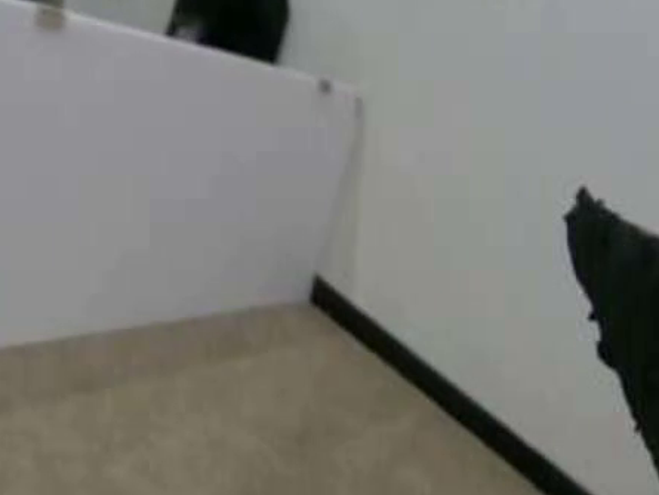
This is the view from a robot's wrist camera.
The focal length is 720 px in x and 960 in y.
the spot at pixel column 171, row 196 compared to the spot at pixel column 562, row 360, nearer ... spot at pixel column 171, row 196
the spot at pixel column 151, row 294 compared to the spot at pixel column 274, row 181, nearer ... spot at pixel column 151, row 294
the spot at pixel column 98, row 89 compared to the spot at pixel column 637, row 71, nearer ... spot at pixel column 98, row 89
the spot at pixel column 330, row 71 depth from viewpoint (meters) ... 1.72
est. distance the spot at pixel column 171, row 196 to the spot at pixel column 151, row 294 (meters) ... 0.14
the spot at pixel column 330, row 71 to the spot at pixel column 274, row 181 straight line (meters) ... 0.35
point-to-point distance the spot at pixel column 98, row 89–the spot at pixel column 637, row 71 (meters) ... 0.96
